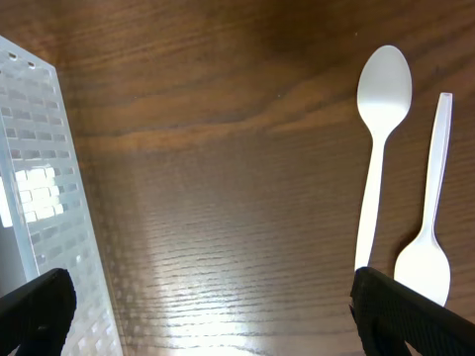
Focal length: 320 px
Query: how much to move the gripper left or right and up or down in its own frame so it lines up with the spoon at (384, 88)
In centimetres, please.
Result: 12.7 cm to the right; 3.4 cm up.
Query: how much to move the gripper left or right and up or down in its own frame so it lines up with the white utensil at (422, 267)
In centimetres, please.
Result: 15.6 cm to the right; 8.5 cm down.
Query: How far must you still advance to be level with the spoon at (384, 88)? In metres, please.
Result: 0.165 m.
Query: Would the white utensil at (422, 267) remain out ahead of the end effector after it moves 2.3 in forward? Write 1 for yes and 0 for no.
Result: 1
